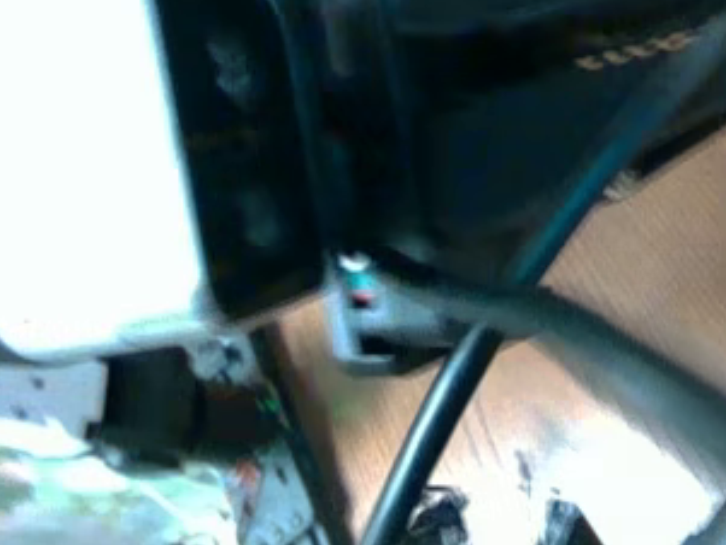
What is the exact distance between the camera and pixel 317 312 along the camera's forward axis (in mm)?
634

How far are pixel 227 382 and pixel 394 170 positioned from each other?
0.51 metres

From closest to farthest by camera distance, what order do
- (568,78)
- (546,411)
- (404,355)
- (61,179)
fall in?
1. (61,179)
2. (568,78)
3. (404,355)
4. (546,411)

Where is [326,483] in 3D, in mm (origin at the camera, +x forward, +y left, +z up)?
(577, 24, -154)

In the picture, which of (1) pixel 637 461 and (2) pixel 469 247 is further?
(1) pixel 637 461

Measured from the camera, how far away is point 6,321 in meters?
0.09

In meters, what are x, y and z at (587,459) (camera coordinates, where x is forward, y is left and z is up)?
(0.449, -0.134, -0.111)

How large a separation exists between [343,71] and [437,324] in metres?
0.05

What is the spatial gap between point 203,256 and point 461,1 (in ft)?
0.20

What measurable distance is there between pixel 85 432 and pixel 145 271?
0.43 metres

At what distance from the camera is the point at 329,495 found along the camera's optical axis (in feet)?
1.87

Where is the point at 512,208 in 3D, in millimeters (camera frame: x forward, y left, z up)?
(124, -24, 10)

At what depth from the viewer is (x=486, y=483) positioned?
1.610 feet

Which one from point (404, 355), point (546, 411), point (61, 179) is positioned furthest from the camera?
point (546, 411)

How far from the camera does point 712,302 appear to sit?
424mm

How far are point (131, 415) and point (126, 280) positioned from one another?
44.4 centimetres

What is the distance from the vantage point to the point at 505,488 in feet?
1.58

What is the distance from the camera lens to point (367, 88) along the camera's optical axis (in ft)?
0.42

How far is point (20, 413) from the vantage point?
45.7 centimetres

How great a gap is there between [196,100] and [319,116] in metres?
0.05

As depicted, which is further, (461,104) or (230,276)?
(461,104)

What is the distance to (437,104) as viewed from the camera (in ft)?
0.41

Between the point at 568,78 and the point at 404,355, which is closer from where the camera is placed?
the point at 568,78
